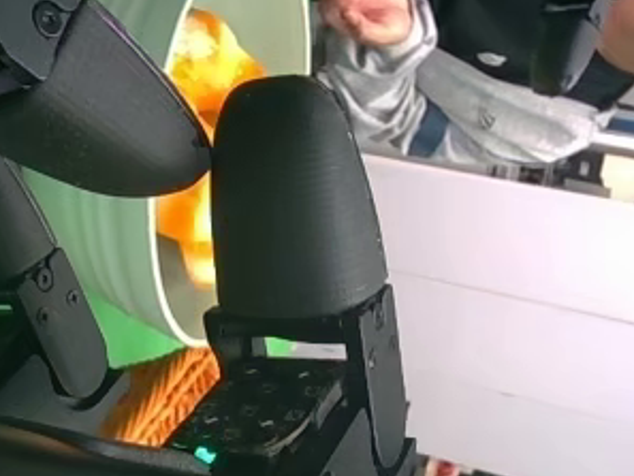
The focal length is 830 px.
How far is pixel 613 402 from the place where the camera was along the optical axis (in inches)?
98.30

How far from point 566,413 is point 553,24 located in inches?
92.70

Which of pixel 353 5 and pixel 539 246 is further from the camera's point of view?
pixel 539 246

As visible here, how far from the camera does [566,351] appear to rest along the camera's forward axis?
248.2 centimetres

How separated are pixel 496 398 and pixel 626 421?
1.278 ft

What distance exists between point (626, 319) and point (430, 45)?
5.370ft

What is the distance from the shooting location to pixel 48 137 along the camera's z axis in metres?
0.092

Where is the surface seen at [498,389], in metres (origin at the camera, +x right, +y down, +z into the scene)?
(0.571, 0.481, 2.617)

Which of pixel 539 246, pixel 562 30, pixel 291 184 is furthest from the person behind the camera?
pixel 539 246

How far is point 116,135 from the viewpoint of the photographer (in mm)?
96

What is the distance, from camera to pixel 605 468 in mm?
2607

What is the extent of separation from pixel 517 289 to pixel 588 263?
0.702ft

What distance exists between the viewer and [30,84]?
0.084 metres

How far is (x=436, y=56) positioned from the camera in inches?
42.63

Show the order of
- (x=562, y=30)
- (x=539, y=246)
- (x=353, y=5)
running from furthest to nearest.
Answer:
1. (x=539, y=246)
2. (x=353, y=5)
3. (x=562, y=30)

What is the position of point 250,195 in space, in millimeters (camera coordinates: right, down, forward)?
(-9, -5, 111)

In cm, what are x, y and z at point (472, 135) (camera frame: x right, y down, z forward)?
(20.7, -13.5, 113.7)

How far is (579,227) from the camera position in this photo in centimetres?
232.0

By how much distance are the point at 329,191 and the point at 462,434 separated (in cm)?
276.0

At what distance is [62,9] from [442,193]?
2362mm

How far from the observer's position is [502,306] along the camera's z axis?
8.184 feet

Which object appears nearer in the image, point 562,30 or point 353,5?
point 562,30
